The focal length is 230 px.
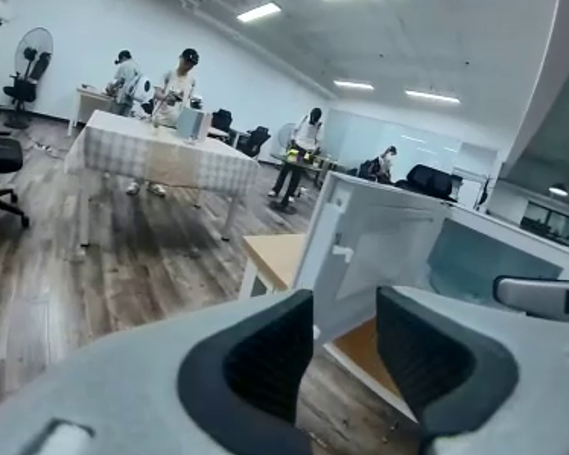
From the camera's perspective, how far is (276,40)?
4371 mm

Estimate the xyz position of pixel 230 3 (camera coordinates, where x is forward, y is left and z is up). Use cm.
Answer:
(327.8, 136.0, 414.6)

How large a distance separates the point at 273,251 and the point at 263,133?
16.113ft

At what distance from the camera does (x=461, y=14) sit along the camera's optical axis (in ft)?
5.168

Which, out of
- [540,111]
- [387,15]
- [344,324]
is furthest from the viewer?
[387,15]

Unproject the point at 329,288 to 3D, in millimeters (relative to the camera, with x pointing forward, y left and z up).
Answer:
(276, -52, -74)

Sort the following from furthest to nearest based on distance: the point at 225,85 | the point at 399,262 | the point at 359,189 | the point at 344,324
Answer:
the point at 225,85
the point at 399,262
the point at 344,324
the point at 359,189

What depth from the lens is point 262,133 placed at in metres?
4.971

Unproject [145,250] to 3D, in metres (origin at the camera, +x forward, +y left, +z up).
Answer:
(1.629, 0.985, -0.184)

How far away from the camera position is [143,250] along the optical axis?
5.325 ft

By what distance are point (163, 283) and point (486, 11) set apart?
4.255 m

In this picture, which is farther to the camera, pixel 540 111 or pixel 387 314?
pixel 540 111

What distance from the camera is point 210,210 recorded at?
259.0cm

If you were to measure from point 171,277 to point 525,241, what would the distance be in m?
1.696

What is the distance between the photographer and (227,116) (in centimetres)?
480.9

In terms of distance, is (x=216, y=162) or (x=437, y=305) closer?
(x=437, y=305)

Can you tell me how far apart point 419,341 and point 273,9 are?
4.279 m

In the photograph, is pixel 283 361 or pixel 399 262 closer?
pixel 283 361

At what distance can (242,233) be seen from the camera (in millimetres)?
2348

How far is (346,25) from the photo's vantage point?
10.023ft

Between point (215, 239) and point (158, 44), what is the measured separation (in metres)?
4.118

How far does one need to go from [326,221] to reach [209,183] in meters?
1.524

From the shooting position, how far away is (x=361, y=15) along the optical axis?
263.9 centimetres
